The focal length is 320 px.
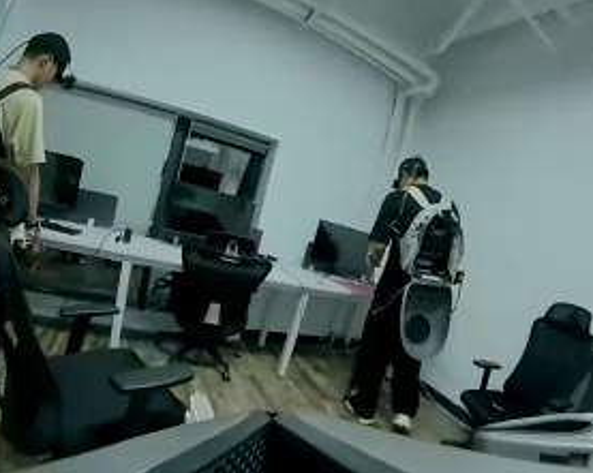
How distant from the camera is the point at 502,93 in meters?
2.481

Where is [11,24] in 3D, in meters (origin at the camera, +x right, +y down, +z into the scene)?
(-1.877, -1.472, 1.504)

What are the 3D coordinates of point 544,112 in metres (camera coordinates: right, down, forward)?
(1.938, -0.983, 2.135)

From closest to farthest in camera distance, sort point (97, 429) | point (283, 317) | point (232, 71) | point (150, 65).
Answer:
point (97, 429), point (150, 65), point (232, 71), point (283, 317)

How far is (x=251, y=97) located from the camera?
253.5 centimetres

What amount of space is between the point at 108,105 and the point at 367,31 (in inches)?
84.96

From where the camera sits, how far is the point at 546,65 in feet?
6.983

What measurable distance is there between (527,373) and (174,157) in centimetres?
301.3

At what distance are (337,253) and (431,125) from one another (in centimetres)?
167.0

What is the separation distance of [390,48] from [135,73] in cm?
209.7

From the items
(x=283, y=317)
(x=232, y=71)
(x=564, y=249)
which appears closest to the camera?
(x=564, y=249)

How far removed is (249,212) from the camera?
7.922ft

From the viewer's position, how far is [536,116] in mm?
2194

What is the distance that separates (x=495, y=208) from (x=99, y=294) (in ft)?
11.500

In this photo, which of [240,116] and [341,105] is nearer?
[240,116]

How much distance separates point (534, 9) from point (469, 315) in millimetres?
2465

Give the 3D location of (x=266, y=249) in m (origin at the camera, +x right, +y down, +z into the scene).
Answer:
(-0.258, 0.110, 2.767)

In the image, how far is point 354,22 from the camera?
93.69 inches

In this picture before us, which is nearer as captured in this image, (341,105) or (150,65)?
(150,65)

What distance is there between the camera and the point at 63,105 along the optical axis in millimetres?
2017

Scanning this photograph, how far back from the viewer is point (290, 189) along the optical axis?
2796mm

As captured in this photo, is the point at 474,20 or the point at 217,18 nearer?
the point at 217,18

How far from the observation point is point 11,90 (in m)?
0.927
